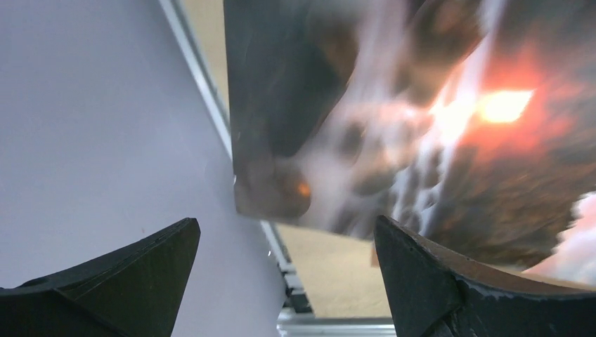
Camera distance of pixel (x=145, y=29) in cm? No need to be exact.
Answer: 25
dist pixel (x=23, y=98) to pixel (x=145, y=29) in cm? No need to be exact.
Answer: 12
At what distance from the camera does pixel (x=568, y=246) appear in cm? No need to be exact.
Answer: 26
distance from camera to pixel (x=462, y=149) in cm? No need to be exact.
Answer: 24
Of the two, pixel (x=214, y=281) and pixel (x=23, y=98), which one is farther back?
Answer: pixel (x=214, y=281)
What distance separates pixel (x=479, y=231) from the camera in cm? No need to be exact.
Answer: 27
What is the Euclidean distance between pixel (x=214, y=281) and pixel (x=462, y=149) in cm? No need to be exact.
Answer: 26
